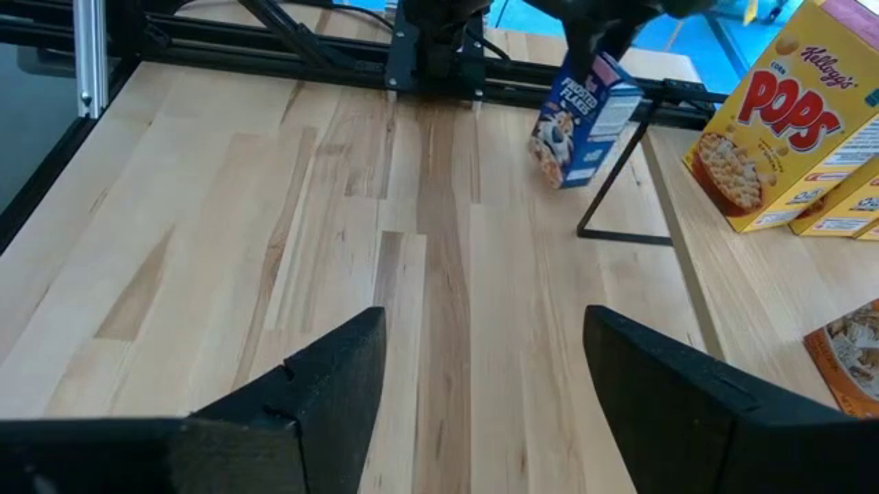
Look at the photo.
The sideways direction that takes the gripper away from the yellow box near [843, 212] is left.
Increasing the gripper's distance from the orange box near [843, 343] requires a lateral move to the left.
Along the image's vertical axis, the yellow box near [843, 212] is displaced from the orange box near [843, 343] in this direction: up.
